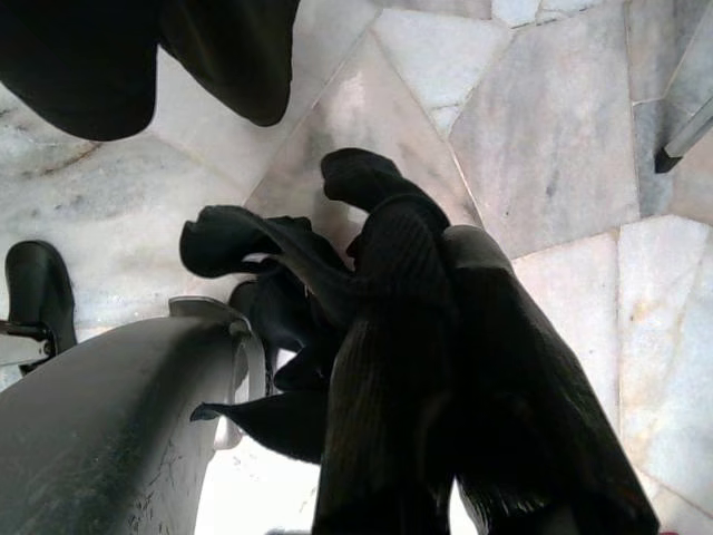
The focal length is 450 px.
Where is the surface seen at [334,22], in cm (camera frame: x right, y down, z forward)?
(-3.1, -31.9, 59.7)

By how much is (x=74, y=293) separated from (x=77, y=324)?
0.135ft

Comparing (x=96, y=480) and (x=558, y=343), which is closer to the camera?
(x=558, y=343)

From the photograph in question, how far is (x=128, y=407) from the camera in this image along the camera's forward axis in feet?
0.478

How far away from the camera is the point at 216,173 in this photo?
59.1 cm

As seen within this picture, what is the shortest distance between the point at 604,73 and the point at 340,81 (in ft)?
1.260

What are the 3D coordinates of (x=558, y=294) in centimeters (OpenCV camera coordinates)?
(29.8, 4.5, 67.4)

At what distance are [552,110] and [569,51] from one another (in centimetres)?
8.7

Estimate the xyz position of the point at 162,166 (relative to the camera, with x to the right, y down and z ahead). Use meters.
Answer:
(-0.252, -0.126, 0.580)

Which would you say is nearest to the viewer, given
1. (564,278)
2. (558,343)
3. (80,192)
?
(558,343)

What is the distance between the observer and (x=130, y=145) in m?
0.572

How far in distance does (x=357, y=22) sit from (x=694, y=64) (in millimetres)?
502

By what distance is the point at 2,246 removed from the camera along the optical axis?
1.852ft

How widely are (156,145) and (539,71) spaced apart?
1.749ft

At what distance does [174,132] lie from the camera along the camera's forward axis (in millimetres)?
578

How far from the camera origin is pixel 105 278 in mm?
583

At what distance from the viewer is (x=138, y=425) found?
0.142 metres

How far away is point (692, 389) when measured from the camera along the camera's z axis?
0.722 metres

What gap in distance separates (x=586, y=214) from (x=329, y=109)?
0.403m

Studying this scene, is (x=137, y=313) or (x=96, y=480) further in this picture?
(x=137, y=313)

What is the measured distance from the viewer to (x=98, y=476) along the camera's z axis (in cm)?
11.9

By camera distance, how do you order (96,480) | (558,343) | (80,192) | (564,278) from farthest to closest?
(564,278) > (80,192) > (96,480) > (558,343)

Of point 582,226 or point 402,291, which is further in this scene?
point 582,226
